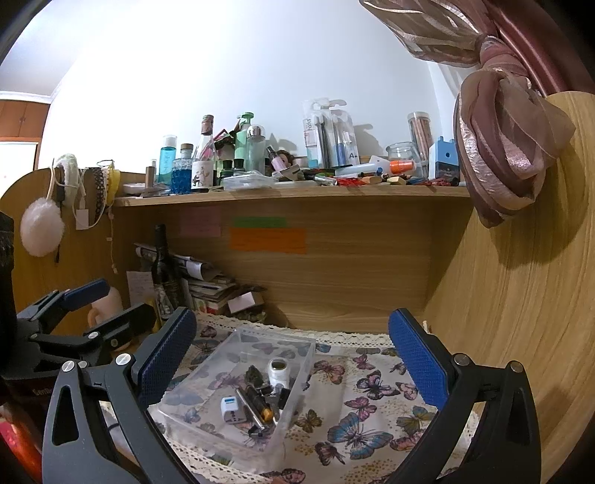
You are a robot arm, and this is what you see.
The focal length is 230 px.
[request] What is the depth value of pixel (149,325)?
[reply] 123 mm.
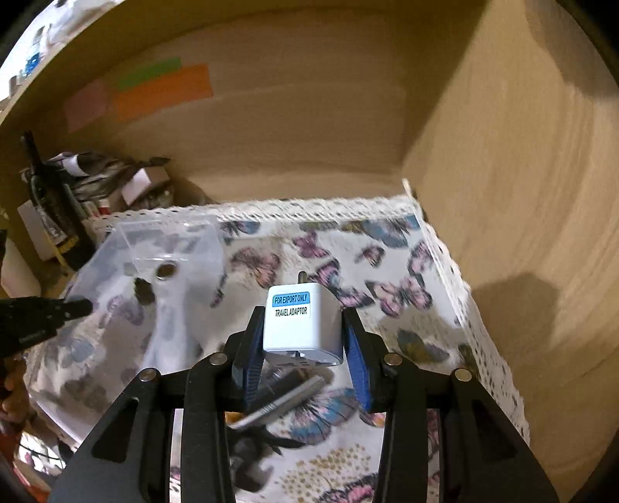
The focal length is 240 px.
[request] What is the depth value of pixel (365,413)?
[reply] 160 mm.
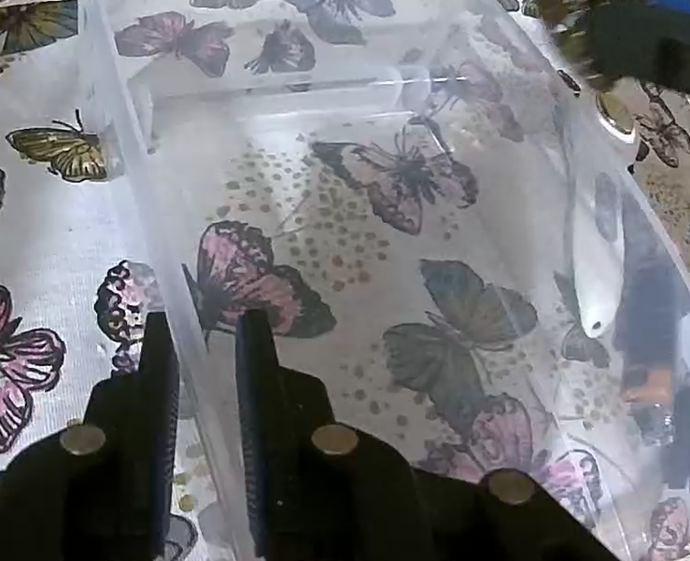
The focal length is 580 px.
[request] What is the depth value of pixel (316,382)?
[reply] 100 mm.
